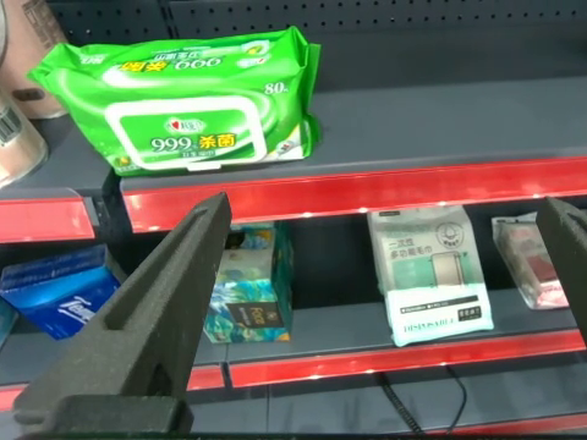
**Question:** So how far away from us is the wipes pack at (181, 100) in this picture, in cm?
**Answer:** 30.6 cm

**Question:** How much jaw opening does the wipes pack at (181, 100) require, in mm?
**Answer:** 110 mm

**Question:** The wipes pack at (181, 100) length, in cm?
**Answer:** 19.1 cm

